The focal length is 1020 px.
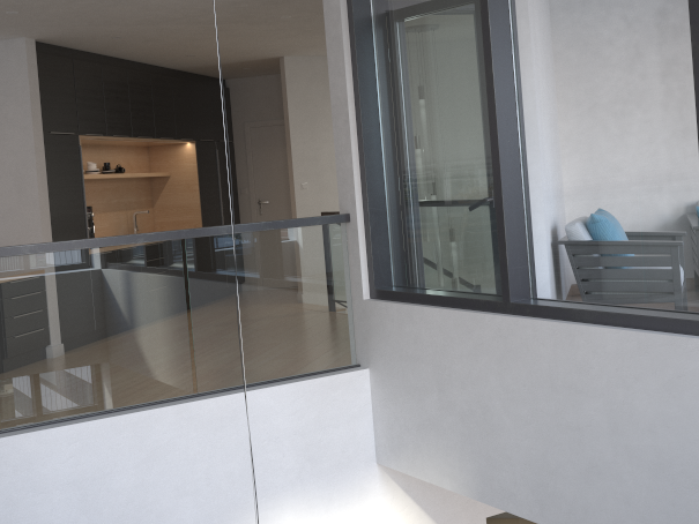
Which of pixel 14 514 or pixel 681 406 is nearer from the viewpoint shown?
pixel 681 406

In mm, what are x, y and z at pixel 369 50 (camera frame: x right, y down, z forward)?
(113, -1218, 5826)

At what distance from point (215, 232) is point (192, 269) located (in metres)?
0.23

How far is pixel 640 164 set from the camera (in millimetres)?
4176

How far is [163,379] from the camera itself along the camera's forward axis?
5.45m

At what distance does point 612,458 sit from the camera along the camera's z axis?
14.0 feet

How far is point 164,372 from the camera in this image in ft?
17.9

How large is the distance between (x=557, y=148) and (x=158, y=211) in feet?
26.4

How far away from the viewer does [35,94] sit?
28.3 ft

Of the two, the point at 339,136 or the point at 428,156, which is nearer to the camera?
the point at 428,156

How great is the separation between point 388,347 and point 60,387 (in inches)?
69.2

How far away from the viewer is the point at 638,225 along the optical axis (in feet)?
13.9

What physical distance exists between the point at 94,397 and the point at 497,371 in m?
2.04

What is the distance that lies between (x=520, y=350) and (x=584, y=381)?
0.42 metres

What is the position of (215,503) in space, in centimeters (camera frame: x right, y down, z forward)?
(-71, 127, 551)

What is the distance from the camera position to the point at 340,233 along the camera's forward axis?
595cm

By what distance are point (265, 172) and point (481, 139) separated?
8026 millimetres

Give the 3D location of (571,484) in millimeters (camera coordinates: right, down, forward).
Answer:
(971, 970, 4526)

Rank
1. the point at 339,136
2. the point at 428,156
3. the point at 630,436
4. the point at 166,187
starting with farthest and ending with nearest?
the point at 166,187 > the point at 339,136 > the point at 428,156 > the point at 630,436

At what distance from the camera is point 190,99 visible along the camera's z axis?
38.4 feet

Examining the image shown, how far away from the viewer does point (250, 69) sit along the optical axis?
1206 cm

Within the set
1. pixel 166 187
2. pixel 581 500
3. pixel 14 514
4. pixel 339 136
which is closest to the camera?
pixel 581 500

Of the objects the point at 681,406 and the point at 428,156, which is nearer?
the point at 681,406
